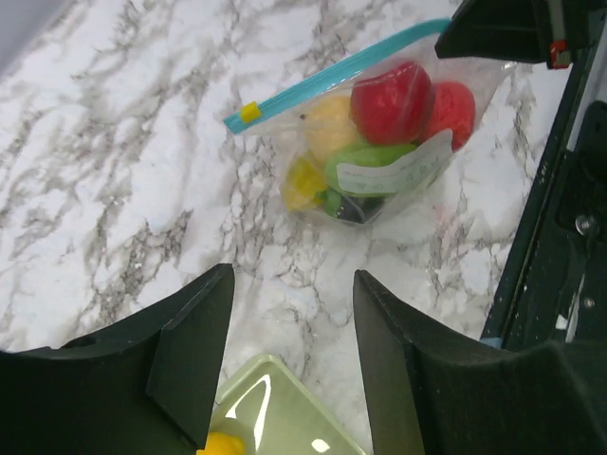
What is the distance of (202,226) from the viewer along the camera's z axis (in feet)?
1.493

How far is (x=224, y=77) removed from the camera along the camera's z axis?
0.514m

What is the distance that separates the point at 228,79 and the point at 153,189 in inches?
7.30

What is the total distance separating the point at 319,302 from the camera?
1.423 ft

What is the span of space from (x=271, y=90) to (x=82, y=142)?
25.8cm

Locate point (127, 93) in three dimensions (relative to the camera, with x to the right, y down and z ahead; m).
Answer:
(-0.244, -0.190, 0.503)

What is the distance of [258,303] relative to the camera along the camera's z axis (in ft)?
1.417

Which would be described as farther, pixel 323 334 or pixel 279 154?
pixel 279 154

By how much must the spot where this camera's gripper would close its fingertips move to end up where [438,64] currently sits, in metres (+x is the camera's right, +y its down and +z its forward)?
(0.115, -0.155, 0.152)

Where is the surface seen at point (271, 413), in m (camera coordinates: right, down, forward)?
(-0.037, 0.195, 0.396)

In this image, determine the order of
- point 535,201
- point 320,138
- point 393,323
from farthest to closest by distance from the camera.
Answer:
1. point 535,201
2. point 320,138
3. point 393,323

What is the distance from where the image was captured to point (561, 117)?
0.512 m

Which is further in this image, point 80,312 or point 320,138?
point 80,312

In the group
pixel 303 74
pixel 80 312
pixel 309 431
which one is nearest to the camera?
pixel 309 431

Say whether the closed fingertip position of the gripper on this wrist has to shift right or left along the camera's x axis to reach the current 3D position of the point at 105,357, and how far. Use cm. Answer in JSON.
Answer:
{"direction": "left", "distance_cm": 2.6}

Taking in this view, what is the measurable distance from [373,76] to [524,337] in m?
0.349

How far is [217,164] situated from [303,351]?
10.02 inches

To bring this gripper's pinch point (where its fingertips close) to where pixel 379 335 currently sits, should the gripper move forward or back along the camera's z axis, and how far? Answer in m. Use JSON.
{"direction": "back", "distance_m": 0.054}

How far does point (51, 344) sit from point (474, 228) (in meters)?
0.517

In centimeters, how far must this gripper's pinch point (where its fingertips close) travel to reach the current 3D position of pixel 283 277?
29.5

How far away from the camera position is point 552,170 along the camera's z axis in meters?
0.489

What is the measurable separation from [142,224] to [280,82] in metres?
0.264

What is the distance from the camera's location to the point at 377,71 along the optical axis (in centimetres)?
28.0

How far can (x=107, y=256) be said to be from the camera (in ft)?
1.449

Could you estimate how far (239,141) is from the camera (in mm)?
487

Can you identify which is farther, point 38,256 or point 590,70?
point 590,70

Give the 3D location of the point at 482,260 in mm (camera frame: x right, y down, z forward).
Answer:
(216, 35, 453)
